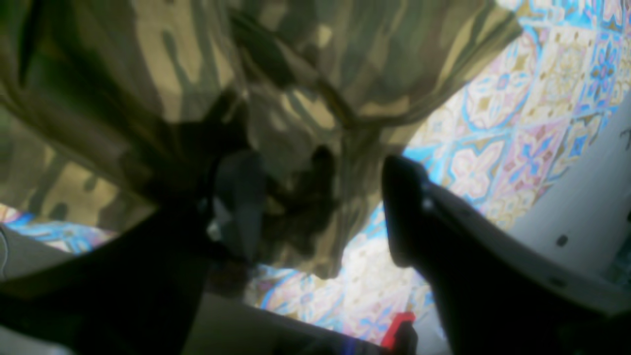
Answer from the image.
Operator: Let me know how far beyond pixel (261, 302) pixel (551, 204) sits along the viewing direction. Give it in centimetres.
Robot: 15.1
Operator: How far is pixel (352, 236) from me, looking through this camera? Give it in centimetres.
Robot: 22.4
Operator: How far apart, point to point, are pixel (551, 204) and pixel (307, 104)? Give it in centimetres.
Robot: 43.9
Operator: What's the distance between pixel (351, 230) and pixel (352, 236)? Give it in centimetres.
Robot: 1.7
